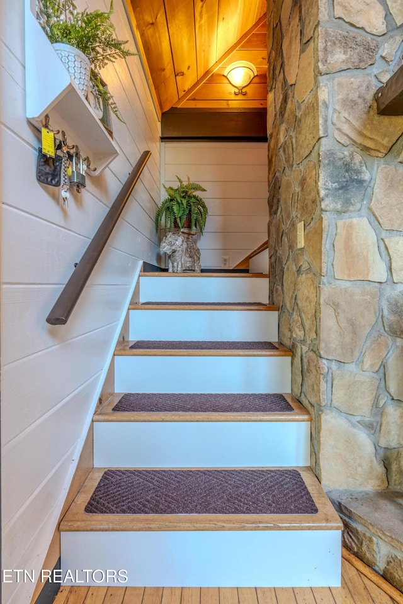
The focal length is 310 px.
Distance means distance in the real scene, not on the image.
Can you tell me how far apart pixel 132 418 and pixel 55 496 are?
0.36m

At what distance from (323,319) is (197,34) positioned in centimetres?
287

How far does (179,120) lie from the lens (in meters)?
3.22

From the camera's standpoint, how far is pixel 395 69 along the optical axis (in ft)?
3.99

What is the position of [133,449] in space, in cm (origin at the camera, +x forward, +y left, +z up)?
(129, 28, -62)

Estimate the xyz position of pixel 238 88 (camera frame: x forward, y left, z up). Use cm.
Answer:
(316, -38, 218)

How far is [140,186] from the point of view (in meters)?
2.31

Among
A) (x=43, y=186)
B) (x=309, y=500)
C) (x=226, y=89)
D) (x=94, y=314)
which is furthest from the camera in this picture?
(x=226, y=89)

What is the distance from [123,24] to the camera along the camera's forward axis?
1812mm

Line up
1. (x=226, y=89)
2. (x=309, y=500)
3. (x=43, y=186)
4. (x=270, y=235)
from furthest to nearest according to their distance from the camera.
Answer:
(x=226, y=89) > (x=270, y=235) > (x=309, y=500) > (x=43, y=186)

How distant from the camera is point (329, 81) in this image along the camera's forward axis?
123 cm

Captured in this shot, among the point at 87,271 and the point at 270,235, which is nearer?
the point at 87,271

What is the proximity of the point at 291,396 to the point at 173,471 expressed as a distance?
25.7 inches

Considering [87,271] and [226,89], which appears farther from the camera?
[226,89]

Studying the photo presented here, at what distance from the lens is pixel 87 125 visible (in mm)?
1069

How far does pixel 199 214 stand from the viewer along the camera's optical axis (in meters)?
2.92

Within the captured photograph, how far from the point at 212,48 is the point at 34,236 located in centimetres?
308

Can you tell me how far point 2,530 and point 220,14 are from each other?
11.9 feet

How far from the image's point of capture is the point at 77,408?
46.2 inches

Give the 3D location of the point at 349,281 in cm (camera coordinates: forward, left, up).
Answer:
(122, -59, 8)

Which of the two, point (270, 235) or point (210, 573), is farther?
point (270, 235)

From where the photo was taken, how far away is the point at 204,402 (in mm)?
1429

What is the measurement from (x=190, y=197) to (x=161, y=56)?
1.14 m
